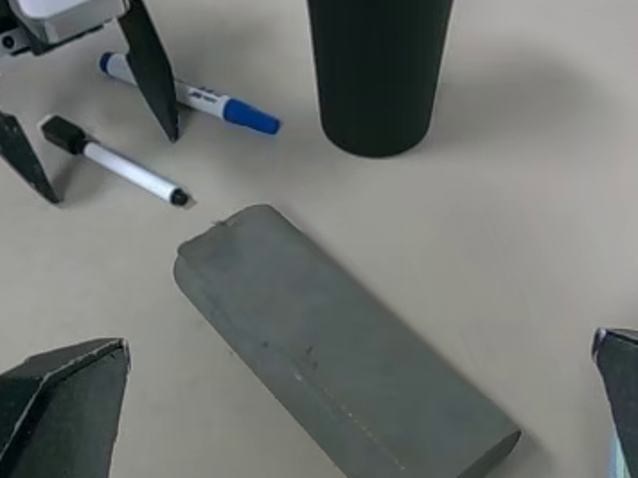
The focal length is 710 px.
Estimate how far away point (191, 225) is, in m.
0.358
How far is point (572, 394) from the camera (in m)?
0.284
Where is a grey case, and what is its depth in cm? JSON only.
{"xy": [399, 419], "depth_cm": 25.6}
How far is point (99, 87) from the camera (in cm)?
43.2
